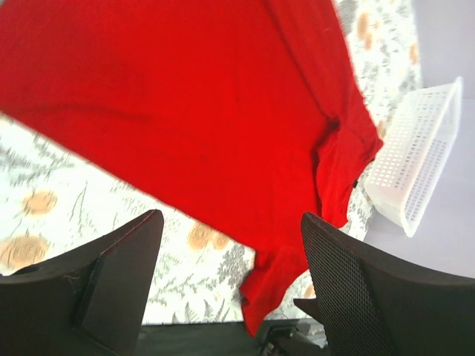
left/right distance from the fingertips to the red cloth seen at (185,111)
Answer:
1.7 in left
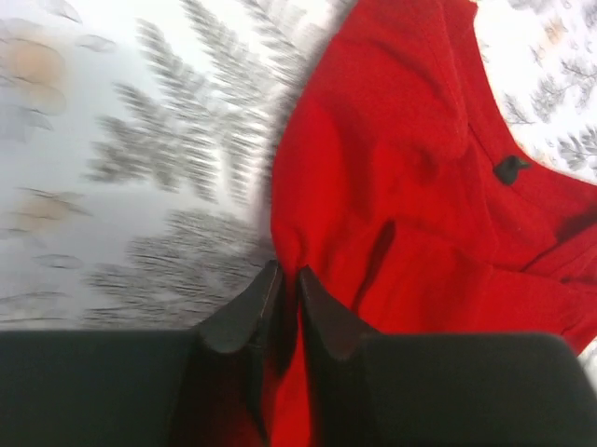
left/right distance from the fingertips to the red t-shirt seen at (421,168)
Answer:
2.2 in right
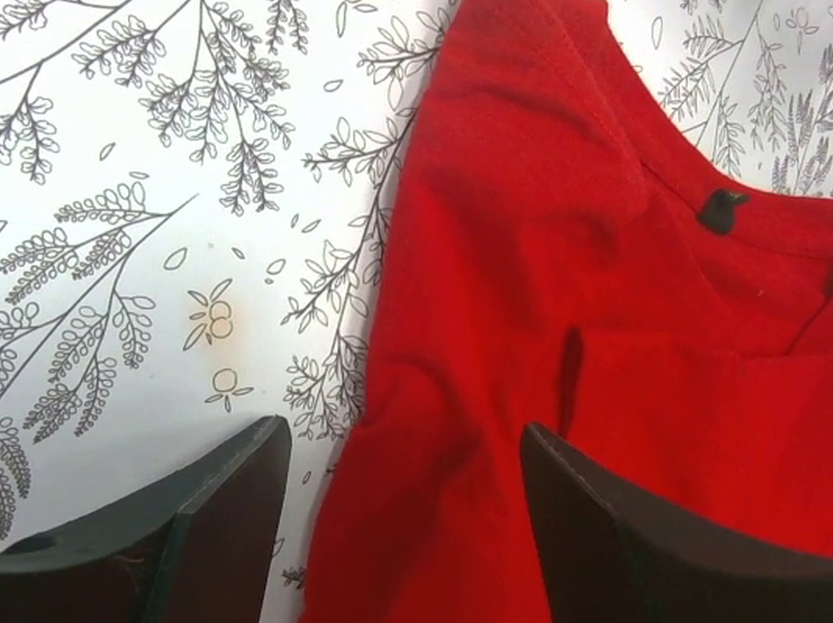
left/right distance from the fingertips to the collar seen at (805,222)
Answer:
6.3 in right
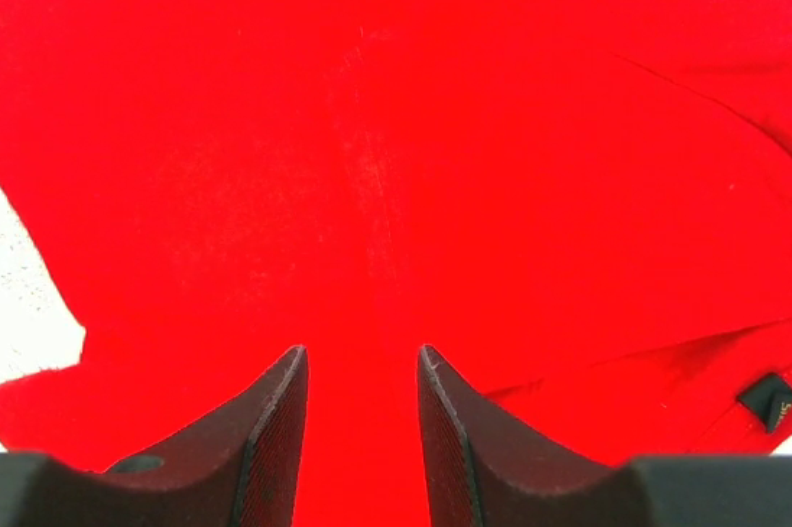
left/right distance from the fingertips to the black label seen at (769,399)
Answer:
6.0 in right
